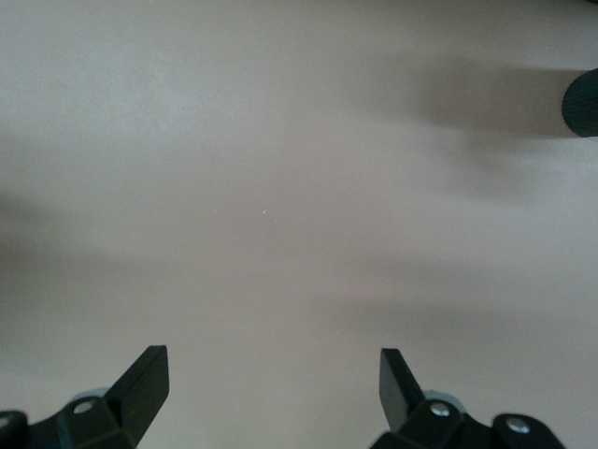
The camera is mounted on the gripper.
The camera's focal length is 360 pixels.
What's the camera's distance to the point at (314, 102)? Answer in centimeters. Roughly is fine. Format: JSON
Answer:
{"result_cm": 54}
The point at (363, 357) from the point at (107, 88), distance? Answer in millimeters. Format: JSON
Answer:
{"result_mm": 582}
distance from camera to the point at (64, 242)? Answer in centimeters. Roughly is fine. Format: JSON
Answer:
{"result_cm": 57}
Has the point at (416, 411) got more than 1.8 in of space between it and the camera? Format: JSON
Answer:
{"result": true}
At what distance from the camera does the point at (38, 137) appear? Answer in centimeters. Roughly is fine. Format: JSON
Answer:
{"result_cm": 55}
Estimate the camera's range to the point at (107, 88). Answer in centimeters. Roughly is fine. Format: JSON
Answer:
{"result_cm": 53}
